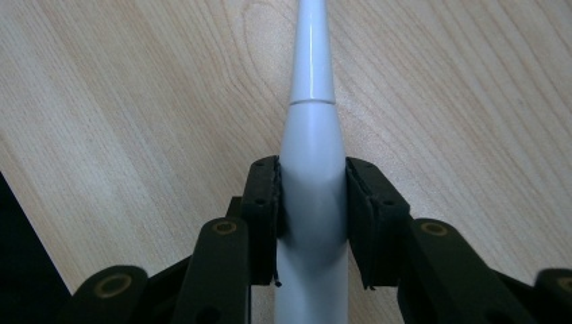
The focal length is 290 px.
Q1. Which is nearer to us in this shot, the spot at (387, 289) or the white toothbrush at pixel (310, 168)?
A1. The white toothbrush at pixel (310, 168).

Q2. The spot at (140, 101): less than 6 cm from camera? Answer yes or no.
A2. No.

Q3. From where this photo was taken, how far away is the table at pixel (136, 101) in cm?
A3. 12.0 cm.

Q4. The spot at (228, 242) and the spot at (78, 46): which one is nearer to the camera?
A4. The spot at (228, 242).

